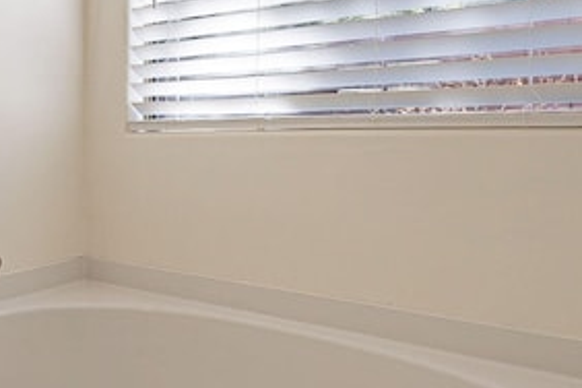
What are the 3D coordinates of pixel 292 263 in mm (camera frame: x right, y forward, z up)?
(-10, 1321, -148)

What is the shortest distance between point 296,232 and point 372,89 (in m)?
0.35

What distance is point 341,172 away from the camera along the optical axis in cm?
125

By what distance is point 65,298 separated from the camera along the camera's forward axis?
4.60 ft

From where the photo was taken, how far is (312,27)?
1.28 metres

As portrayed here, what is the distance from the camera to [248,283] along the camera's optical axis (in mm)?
1369

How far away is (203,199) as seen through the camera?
141 centimetres

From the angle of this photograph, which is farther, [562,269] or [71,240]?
[71,240]

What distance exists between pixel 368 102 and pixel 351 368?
0.53m

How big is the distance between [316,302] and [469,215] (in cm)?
36

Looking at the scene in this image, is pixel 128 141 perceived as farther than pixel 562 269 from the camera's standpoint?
Yes

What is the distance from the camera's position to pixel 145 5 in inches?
58.4

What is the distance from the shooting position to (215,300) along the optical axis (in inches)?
55.6

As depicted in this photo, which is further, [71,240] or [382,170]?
[71,240]

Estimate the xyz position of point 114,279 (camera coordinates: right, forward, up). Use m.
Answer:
(-0.49, 1.55, -0.24)

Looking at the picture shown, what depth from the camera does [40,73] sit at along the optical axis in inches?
54.8

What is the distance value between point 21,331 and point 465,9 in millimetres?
1169

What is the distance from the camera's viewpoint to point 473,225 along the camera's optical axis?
1155 millimetres

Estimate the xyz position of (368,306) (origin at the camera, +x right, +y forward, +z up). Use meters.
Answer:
(0.14, 1.25, -0.22)

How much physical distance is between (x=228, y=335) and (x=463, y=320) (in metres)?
0.47

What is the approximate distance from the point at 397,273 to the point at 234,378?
415mm
